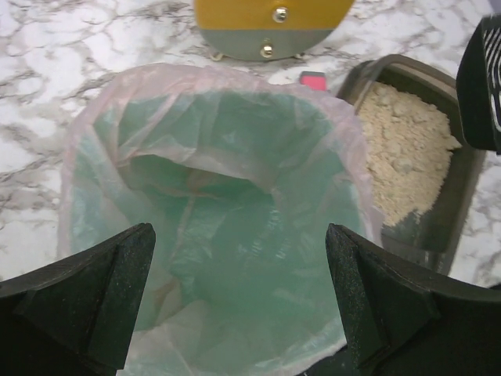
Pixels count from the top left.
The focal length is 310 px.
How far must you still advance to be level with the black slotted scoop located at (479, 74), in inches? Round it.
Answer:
6 in
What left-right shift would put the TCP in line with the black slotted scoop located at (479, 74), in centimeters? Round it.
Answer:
Right by 19 cm
